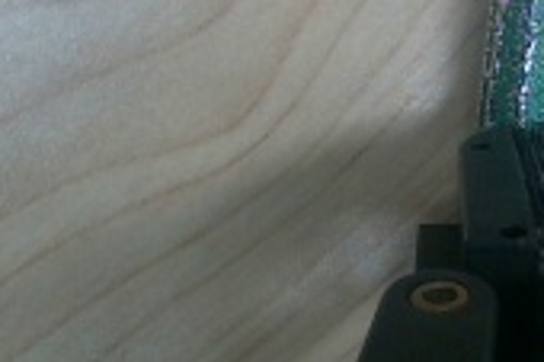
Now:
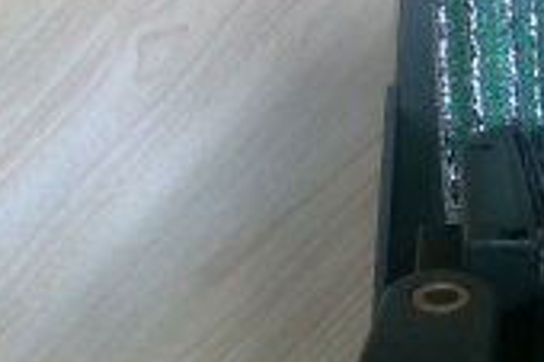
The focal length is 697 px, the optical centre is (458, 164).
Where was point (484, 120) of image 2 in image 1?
moved
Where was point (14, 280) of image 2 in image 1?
out of view
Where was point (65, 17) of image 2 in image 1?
out of view
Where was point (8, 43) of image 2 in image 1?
out of view
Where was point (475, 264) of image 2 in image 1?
on the gripper
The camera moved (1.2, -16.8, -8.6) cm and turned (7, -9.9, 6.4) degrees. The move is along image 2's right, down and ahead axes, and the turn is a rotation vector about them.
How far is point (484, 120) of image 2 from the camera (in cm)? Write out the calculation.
Match in image 1: it moved, so can't triangulate
Estimated depth ≈ 12.9 cm
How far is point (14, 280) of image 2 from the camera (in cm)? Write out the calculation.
Match in image 1: out of view, so can't triangulate
Estimated depth ≈ 20.1 cm
